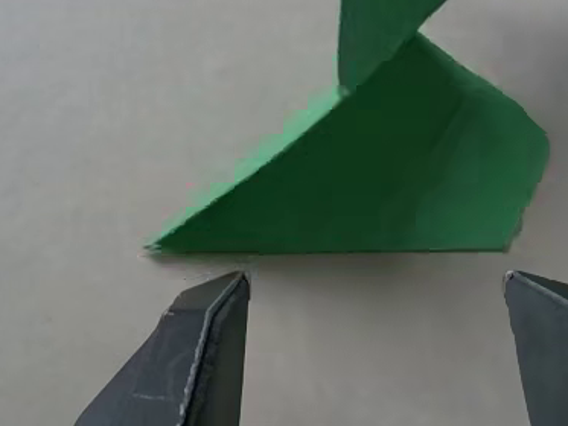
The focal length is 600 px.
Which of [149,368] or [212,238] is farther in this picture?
[212,238]

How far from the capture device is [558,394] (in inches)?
3.01

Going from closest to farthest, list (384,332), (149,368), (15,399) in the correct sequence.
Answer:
1. (149,368)
2. (15,399)
3. (384,332)

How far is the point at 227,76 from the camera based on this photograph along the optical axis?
0.623ft

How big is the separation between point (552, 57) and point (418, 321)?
6.93 inches

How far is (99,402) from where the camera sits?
65 mm

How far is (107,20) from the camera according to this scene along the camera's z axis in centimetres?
19.1

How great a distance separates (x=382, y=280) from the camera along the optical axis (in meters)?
0.153

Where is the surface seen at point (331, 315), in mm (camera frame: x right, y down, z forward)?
(11, 24, 142)

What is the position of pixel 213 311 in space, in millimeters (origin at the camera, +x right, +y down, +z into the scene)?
(-9, 12, 76)

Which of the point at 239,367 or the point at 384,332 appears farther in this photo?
the point at 384,332

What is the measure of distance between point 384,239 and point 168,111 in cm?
6.9

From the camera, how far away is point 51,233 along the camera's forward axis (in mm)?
136

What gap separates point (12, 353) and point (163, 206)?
0.160 feet

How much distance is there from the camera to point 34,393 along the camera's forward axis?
0.371 ft

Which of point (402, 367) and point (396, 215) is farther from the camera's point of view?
point (396, 215)

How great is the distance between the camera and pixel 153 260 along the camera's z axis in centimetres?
13.9

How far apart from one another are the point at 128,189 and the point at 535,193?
0.130 meters

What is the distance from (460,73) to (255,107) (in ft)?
0.305

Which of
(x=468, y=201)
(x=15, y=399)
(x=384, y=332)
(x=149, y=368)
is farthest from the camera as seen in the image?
(x=468, y=201)

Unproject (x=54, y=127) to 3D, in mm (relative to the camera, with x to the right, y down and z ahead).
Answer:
(-57, -21, 156)

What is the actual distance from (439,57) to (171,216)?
0.136 meters

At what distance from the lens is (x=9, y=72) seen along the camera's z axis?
0.542ft
